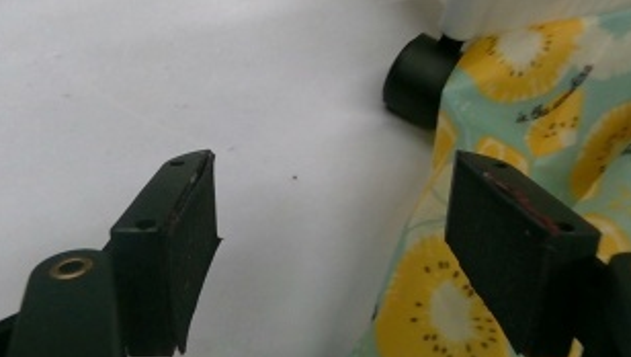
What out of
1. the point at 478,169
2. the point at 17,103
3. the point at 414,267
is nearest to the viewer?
the point at 478,169

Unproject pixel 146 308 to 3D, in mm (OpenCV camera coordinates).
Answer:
(-27, 21, 71)

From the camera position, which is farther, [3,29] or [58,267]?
[3,29]

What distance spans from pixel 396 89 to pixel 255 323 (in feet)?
0.361

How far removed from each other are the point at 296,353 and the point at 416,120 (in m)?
0.109

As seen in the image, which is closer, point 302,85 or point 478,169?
point 478,169

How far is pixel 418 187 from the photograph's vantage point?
0.626 feet

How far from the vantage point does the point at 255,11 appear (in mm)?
234

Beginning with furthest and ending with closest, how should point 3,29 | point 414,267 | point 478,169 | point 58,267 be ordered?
point 3,29
point 414,267
point 478,169
point 58,267

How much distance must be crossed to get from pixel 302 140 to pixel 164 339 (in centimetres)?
13.2

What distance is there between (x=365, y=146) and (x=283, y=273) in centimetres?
6.7

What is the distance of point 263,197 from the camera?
0.181 m

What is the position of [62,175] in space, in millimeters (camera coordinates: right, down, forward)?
(-104, -1, 177)

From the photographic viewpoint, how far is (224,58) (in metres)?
0.216

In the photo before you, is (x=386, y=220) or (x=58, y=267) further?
(x=386, y=220)

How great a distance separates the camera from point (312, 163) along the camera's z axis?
0.191 metres

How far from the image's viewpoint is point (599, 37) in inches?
6.60

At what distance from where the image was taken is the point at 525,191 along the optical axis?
0.083m

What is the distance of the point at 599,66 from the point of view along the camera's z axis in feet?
0.565

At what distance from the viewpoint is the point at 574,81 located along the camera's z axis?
172 mm

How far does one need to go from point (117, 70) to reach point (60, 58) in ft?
0.098

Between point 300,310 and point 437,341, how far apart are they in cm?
5.2

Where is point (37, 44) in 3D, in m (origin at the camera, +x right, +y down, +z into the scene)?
(-0.138, -0.067, 0.210)
